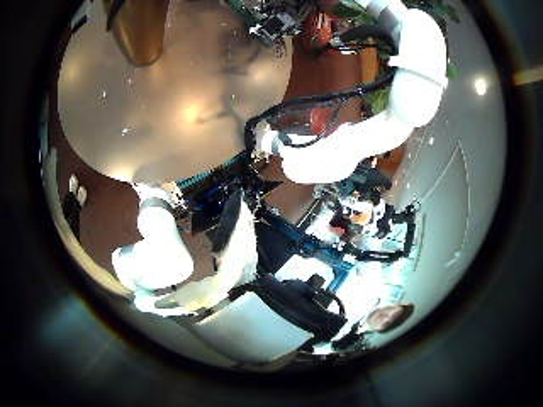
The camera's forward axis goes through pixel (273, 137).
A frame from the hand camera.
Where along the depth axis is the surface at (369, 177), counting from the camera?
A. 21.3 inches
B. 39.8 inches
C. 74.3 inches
C
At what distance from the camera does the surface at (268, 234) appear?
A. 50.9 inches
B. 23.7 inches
B
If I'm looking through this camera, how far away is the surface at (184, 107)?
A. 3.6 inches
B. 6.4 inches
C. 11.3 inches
C
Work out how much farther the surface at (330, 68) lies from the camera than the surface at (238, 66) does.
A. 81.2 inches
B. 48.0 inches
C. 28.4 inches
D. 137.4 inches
A
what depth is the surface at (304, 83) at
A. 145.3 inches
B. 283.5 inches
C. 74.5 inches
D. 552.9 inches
C
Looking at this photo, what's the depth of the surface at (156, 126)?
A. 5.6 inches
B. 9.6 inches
B
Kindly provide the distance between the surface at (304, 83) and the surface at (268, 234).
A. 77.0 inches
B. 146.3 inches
A
